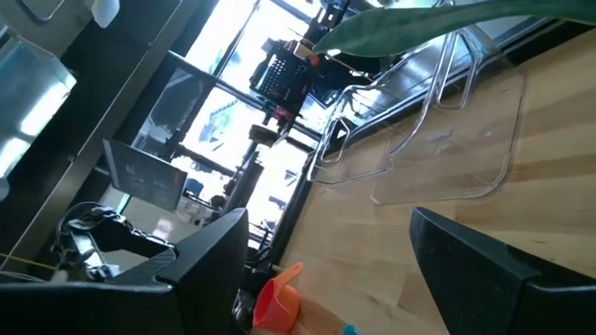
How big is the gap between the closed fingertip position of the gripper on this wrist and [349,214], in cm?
42.4

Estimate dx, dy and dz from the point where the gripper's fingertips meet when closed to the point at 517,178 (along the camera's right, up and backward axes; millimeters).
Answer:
(173, 10, -148)

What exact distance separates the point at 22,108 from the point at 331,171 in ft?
10.70

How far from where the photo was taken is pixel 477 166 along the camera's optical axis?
30.5 cm

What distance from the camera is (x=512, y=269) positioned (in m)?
0.06

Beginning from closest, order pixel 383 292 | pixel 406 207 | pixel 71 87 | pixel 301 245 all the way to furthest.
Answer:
pixel 383 292
pixel 406 207
pixel 301 245
pixel 71 87

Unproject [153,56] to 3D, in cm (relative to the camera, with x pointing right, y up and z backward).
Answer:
(-179.7, 134.0, -358.8)

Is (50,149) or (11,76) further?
(50,149)

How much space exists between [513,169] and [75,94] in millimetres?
4223

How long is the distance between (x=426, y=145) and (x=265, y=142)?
2.73m

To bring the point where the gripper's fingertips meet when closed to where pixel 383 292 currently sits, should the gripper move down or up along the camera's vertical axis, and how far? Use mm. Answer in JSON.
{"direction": "down", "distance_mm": 124}

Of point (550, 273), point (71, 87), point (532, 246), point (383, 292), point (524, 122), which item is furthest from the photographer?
point (71, 87)

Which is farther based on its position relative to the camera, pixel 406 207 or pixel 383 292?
pixel 406 207

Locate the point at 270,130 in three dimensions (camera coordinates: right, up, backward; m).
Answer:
(-0.332, 0.379, -3.053)

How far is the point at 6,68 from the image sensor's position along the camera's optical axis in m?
2.41

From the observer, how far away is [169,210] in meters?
1.46

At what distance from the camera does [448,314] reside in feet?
0.28

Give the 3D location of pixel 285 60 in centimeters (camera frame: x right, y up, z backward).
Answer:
(-15.9, 95.4, -265.7)

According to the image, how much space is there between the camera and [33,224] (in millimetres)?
3189

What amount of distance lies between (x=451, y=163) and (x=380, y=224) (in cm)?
12.8

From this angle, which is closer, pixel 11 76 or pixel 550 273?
pixel 550 273

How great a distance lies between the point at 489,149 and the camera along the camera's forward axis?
0.988 ft

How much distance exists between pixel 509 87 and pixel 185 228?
353.5 cm

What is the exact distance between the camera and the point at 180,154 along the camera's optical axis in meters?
1.69

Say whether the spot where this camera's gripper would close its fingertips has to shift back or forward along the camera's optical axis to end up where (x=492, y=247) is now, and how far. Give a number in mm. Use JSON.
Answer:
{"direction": "back", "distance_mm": 35}

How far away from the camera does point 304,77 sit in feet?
9.08

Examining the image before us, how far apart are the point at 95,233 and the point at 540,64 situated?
0.73 metres
